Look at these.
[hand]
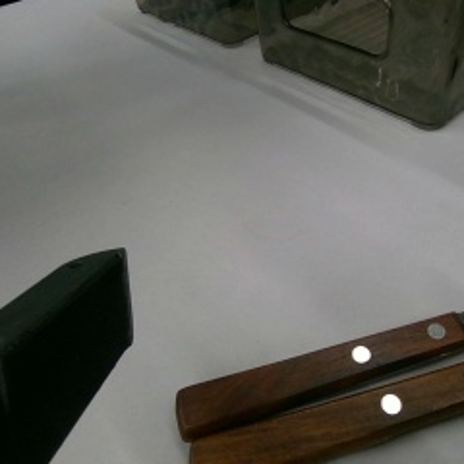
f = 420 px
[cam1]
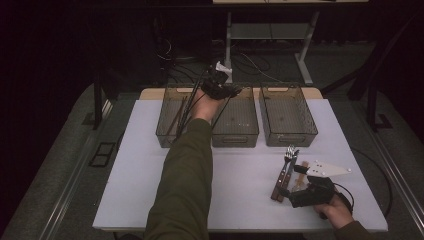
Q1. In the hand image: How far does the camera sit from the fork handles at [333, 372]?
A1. The camera is 0.133 metres from the fork handles at [333, 372].

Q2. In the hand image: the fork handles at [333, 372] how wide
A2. Just about 0.013 metres.

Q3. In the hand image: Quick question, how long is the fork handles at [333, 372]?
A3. Around 0.095 metres, longest side.

